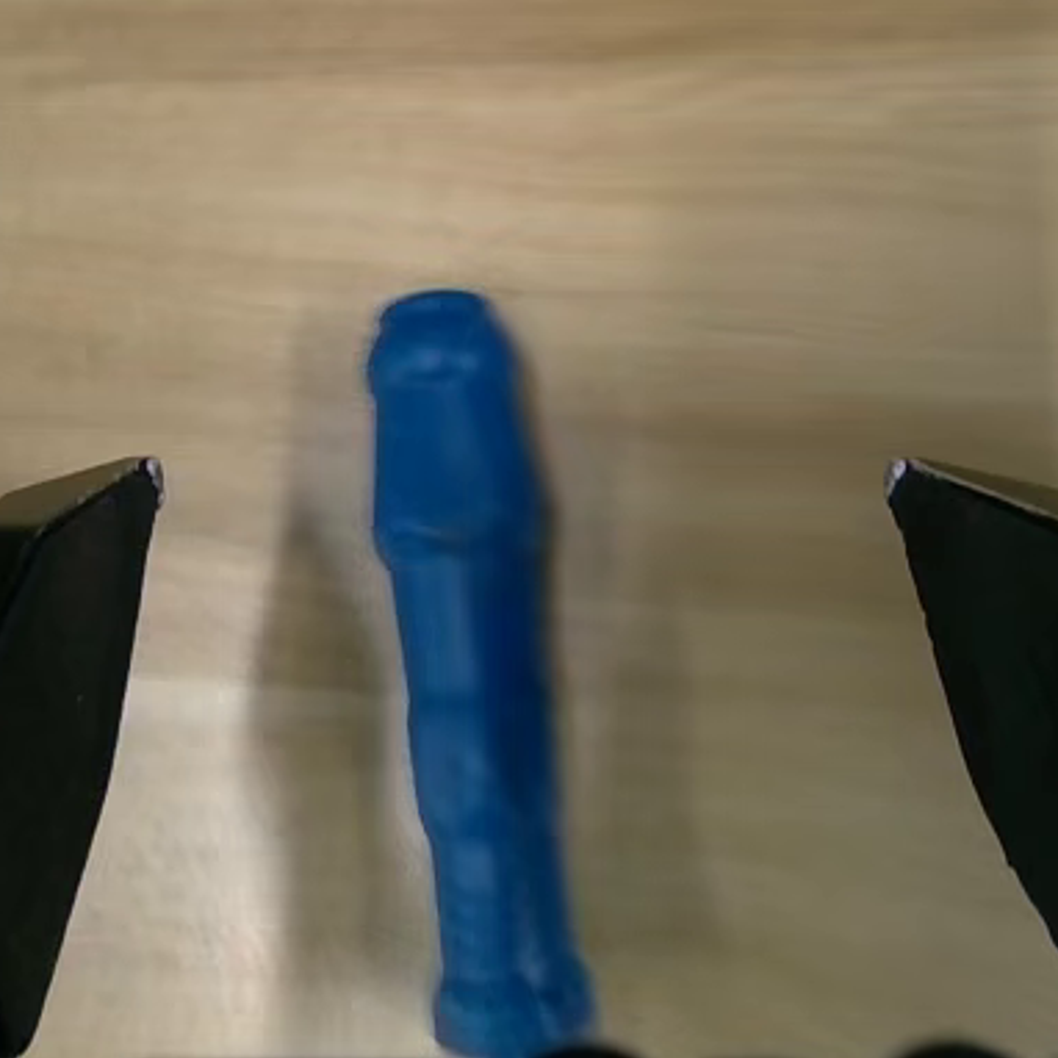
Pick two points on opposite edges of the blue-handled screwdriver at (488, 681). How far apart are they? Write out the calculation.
Actual span ≈ 1.8 cm
Endpoints: (404, 690), (550, 676)
Span in pixels = √((550 - 404)² + (690 - 676)²) = 147 px
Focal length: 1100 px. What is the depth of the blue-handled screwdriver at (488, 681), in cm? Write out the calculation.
Depth = focal length · actual span / span in pixels = 1100 · 1.8 / 147 = 13.5 cm
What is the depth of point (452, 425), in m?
0.136
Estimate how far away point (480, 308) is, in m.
0.143
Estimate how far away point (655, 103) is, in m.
0.152
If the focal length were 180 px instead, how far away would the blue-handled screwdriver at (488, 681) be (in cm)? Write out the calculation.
Depth = focal length · actual span / span in pixels = 180 · 1.8 / 147 = 2.2 cm
